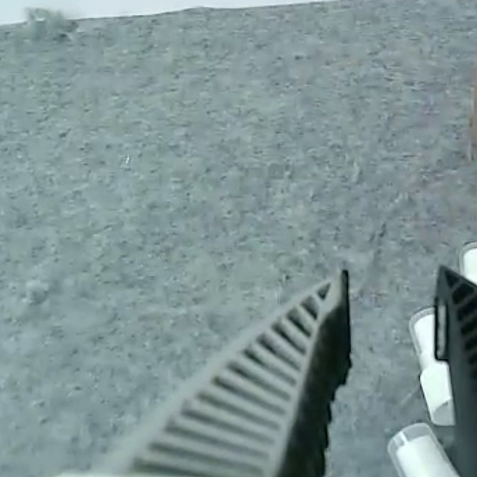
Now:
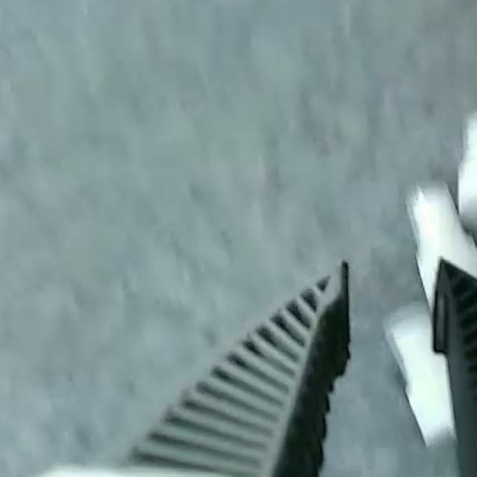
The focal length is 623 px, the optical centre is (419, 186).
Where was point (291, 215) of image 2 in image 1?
hidden
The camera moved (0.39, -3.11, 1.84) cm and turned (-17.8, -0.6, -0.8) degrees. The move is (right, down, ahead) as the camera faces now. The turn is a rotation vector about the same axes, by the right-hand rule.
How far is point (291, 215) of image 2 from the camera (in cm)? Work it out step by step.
Same point in image 1: hidden, so can't triangulate
Depth ≈ 26.4 cm
